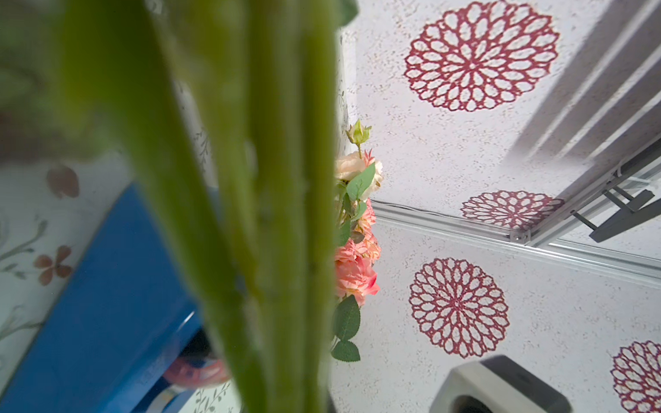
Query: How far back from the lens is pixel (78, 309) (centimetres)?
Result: 8.9 cm from the camera.
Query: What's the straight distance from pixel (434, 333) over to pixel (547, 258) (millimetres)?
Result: That's roughly 303 mm.
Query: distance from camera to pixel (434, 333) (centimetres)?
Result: It's about 71.2 cm away.
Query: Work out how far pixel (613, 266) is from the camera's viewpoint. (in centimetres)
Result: Estimated at 70.8 cm.
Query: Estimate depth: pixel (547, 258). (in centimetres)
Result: It's 73.9 cm away.
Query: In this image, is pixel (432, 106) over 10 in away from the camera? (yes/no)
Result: yes
